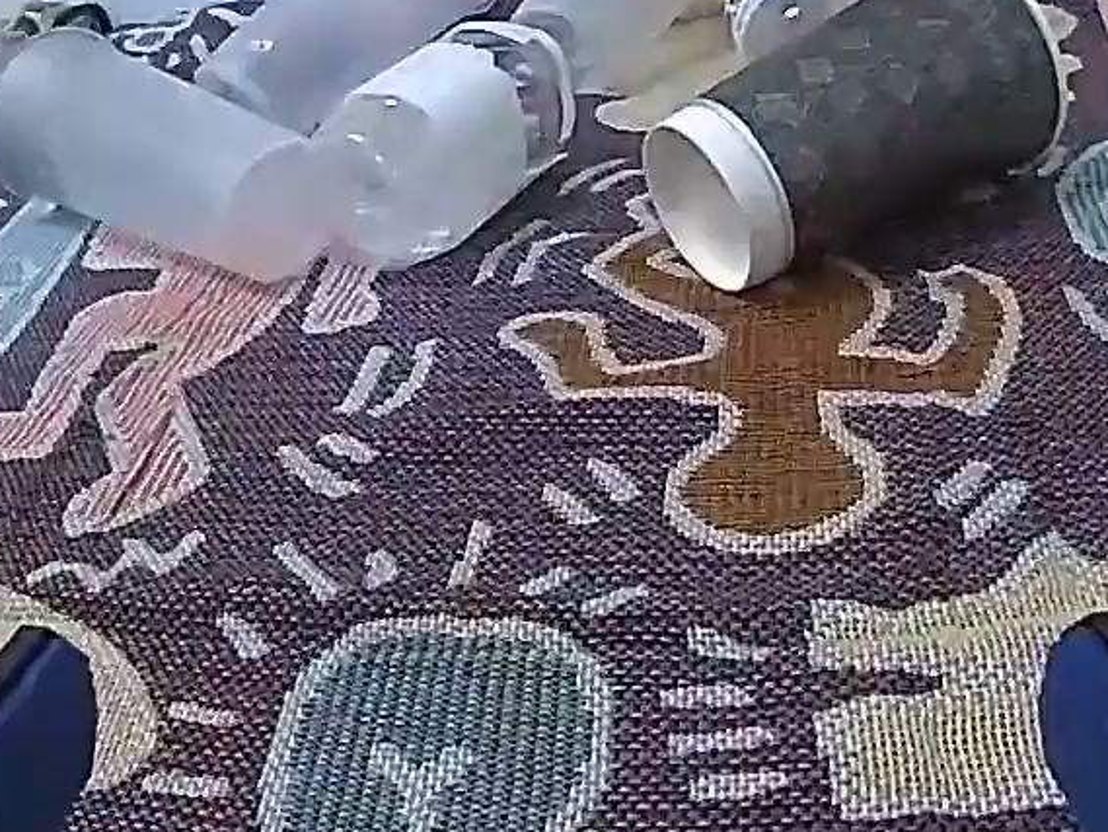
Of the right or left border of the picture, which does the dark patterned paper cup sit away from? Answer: left
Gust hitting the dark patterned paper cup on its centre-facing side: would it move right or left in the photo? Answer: right
